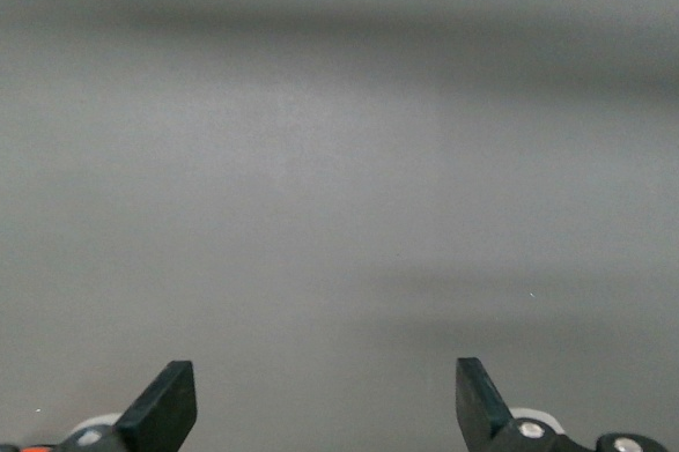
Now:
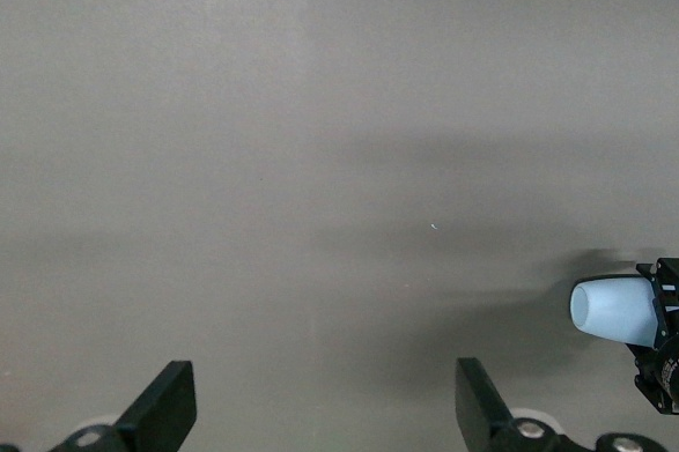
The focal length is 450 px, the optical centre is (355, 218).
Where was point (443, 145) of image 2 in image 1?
[539, 231]
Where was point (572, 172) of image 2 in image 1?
[641, 254]
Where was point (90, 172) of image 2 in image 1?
[268, 247]
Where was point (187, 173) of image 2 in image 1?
[342, 250]
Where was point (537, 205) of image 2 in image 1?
[615, 280]
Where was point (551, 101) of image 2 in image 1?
[620, 199]
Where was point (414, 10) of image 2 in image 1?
[517, 136]
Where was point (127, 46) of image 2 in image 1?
[311, 157]
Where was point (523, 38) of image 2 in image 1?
[596, 155]
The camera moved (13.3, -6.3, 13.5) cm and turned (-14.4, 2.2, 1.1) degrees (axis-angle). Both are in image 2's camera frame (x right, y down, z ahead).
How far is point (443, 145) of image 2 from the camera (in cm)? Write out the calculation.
In image 1: (539, 231)
Lens distortion: small
Without the rotation = (539, 231) rotated by (14.4, -2.2, -1.1) degrees = (523, 113)
Parallax in x = 523 − 443 = 80 px
Pixels from centre = 523 − 355 = 168 px
Depth = (focal length × move right − pixels from centre × move ahead) ÷ parallax = (450 × 13.3 − 168 × 13.5) ÷ 80 = (5985 − 2268) ÷ 80 = 3717 ÷ 80 = 46.5 cm
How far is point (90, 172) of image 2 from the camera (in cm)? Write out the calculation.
In image 1: (268, 247)
Lens distortion: small
Without the rotation = (268, 247) rotated by (14.4, -2.2, -1.1) degrees = (248, 135)
Parallax in x = 248 − 90 = 158 px
Pixels from centre = 248 − 355 = -107 px
Depth = (focal length × move right − pixels from centre × move ahead) ÷ parallax = (450 × 13.3 − (-107) × 13.5) ÷ 158 = (5985 − (-1444.5)) ÷ 158 = 7429.5 ÷ 158 = 47.0 cm
